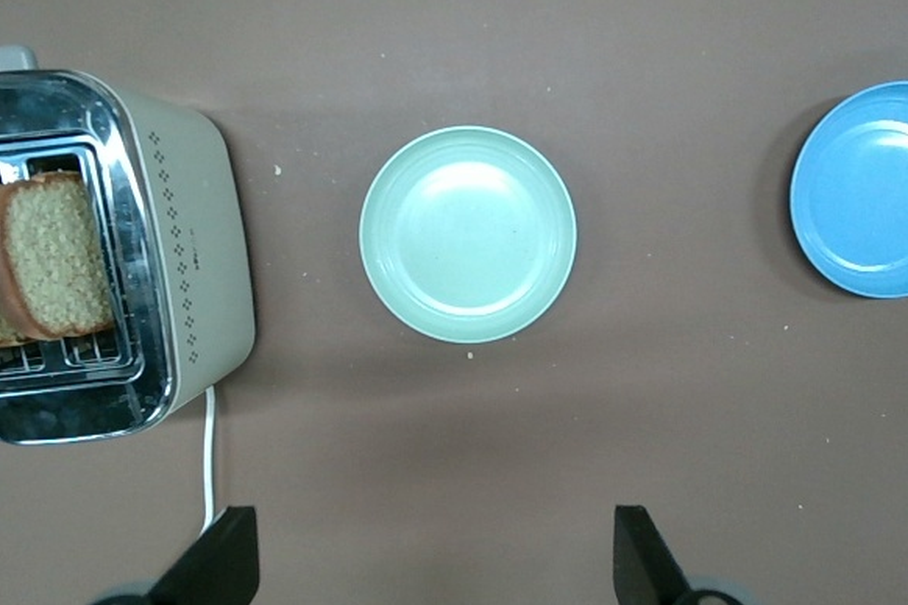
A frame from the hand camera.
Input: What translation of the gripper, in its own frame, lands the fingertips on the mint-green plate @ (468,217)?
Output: right by 0.3 centimetres; up by 9.5 centimetres; forward by 41.5 centimetres
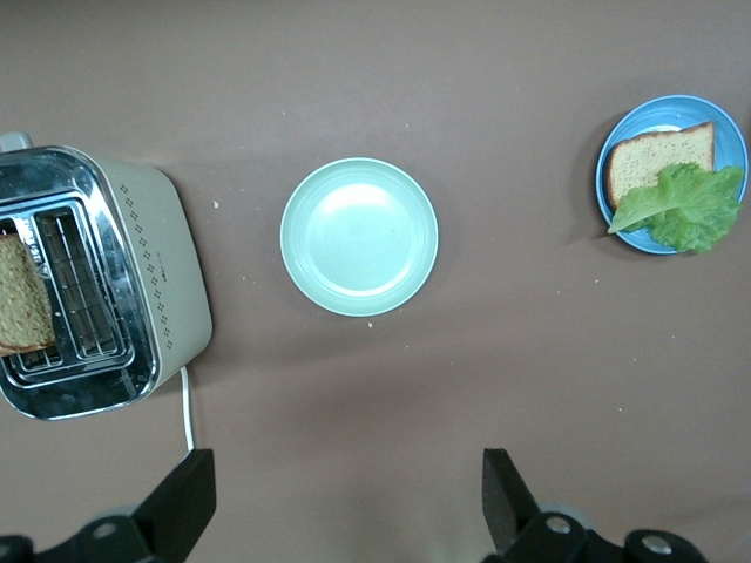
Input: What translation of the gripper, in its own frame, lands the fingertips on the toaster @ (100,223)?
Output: left by 24.0 centimetres; up by 9.7 centimetres; forward by 24.8 centimetres
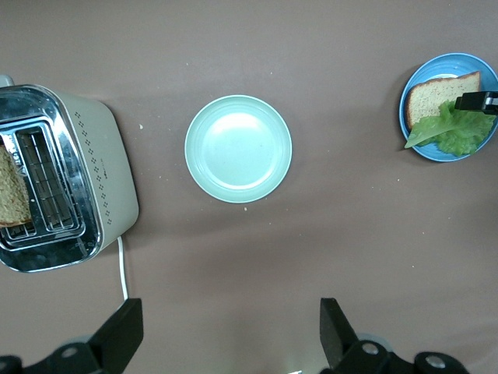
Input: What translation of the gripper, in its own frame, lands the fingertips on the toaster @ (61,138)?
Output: left by 23.9 centimetres; up by 11.0 centimetres; forward by 23.7 centimetres
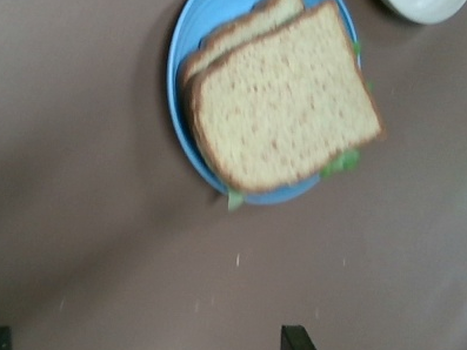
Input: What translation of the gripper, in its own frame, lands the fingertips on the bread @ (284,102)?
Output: right by 9.2 centimetres; up by 9.2 centimetres; forward by 19.4 centimetres
